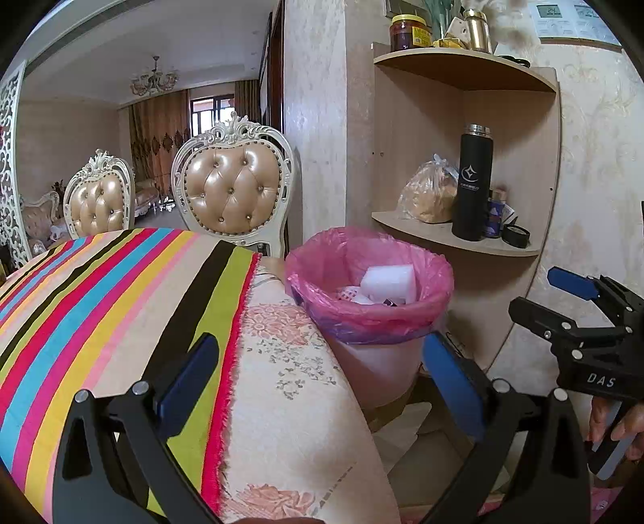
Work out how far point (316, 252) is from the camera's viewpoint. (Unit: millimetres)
396 millimetres.
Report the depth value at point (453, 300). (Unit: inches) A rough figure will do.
27 inches.
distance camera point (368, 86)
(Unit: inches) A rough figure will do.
17 inches.
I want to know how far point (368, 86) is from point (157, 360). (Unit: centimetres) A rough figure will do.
60 centimetres.
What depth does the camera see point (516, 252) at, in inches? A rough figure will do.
15 inches.
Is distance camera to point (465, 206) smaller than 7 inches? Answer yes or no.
No.
